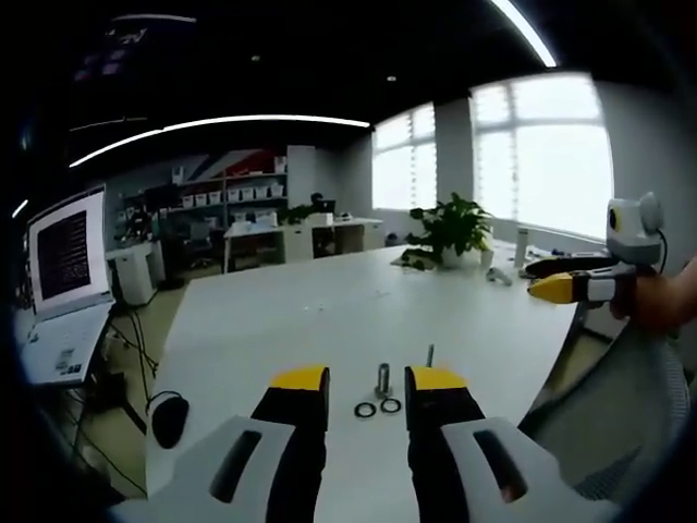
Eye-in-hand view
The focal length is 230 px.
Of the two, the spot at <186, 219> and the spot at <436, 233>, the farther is the spot at <186, 219>.
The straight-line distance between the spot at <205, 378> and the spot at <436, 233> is 103 cm.
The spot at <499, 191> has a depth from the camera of 227 cm.
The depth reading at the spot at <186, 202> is 381 cm.
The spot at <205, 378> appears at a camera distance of 35 cm.
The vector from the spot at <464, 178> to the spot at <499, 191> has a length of 48 cm.
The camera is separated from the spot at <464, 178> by 253 cm.
